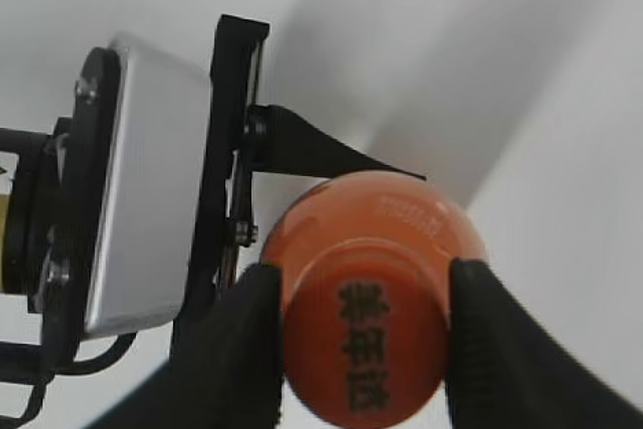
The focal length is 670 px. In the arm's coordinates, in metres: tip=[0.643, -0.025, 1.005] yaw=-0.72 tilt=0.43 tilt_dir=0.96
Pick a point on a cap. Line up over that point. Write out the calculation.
Cap: at (364, 333)
Going straight down, the gripper lands at: (367, 317)
Offset right in the image ≈ 0.000 m
Offset up in the image ≈ -0.001 m
Image right, in the arm's axes = (cos(yaw), sin(yaw)) = (cos(-0.72), sin(-0.72)) = (0.752, -0.659)
Image up, in the arm's axes = (-sin(yaw), cos(yaw)) = (0.659, 0.752)
Move = offset right * image right + offset up * image up = 0.000 * (0.752, -0.659) + (-0.001) * (0.659, 0.752) = (-0.001, -0.001) m
Target = tip + move = (0.643, -0.025) + (-0.001, -0.001) = (0.642, -0.026) m
Distance to move = sqrt((-0.001)^2 + (-0.001)^2) = 0.001 m
Lined up already (within 0.02 m)? 0.001 < 0.02, so yes
